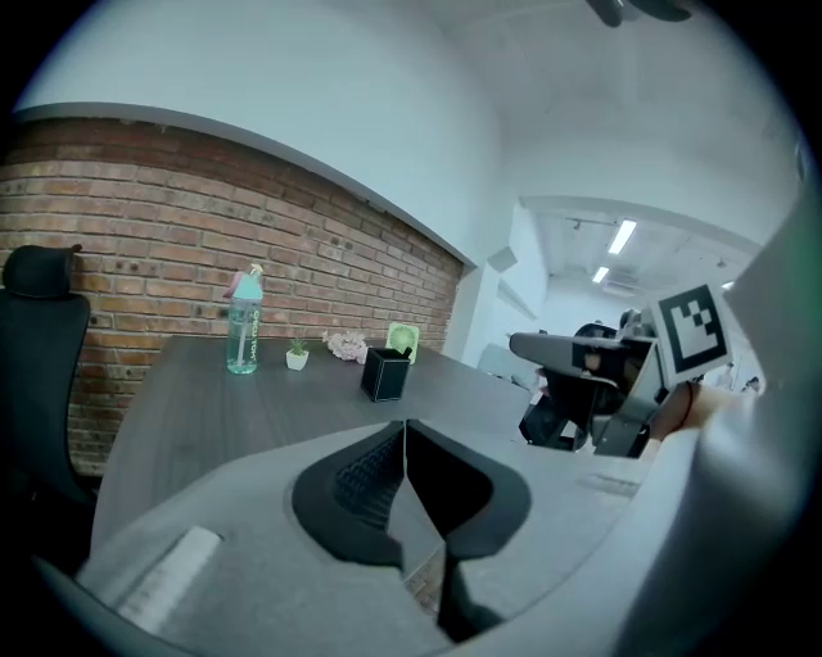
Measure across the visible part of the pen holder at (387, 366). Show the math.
Physical size ≈ 14.0 cm
Edge pixels: (382, 399), (387, 348)
Apparent size = √((387 − 382)² + (399 − 348)²) = 51 px
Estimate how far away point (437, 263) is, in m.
1.339
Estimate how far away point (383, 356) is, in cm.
53.6
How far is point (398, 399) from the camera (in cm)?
51.4
